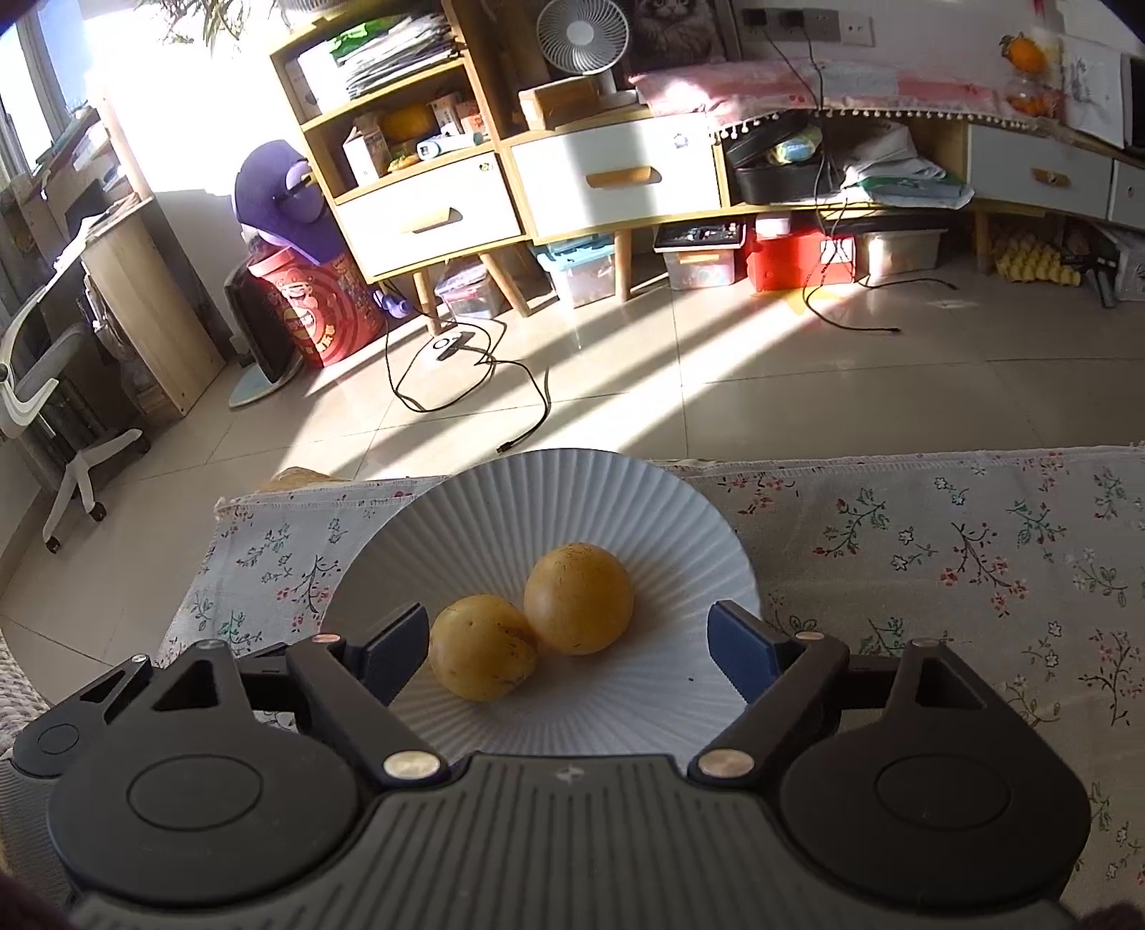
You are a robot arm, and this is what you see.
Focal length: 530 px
The width across the round golden-orange fruit at <578, 589> works out to 4.8 cm.
The segment joining the round golden-orange fruit at <578, 589> and the white ribbed plate at <474, 534> has a length of 8.4 cm.
Between the round golden-orange fruit at <578, 589> and the white ribbed plate at <474, 534>, the object deeper in the scene is the white ribbed plate.
